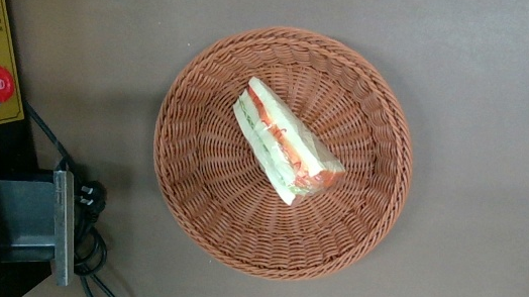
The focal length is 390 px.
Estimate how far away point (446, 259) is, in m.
0.51
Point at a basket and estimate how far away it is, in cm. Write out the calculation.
Position in the image: (189, 207)
Edges: (153, 153), (411, 153)
Span in the image = 411 − 153 = 258 px
Physical span ≈ 28.8 cm
Distance = focal length × physical span / span in the image = 390 × 28.8 / 258 = 43.5 cm
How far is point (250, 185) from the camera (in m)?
0.49
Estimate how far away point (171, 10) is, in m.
0.46
